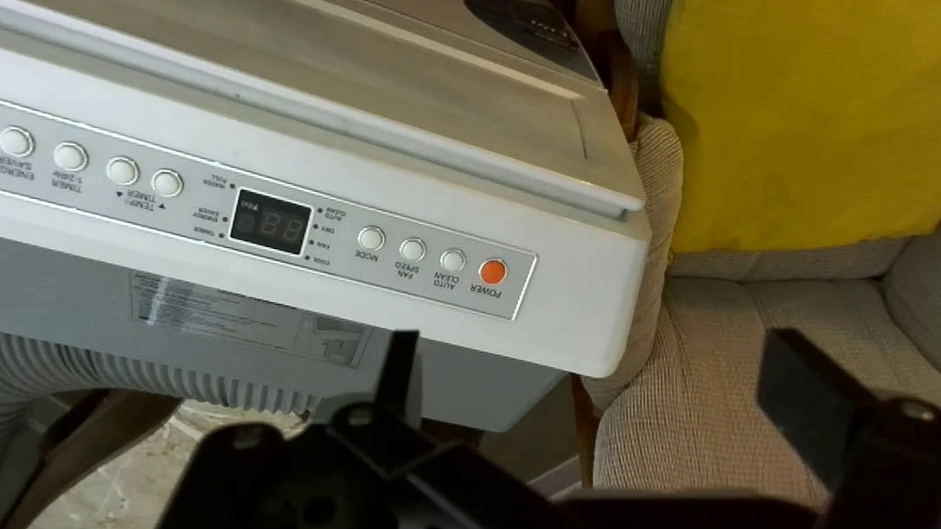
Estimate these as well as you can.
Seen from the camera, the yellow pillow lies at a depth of 62.8 cm.
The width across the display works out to 4.0 cm.
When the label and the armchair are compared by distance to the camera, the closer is the label.
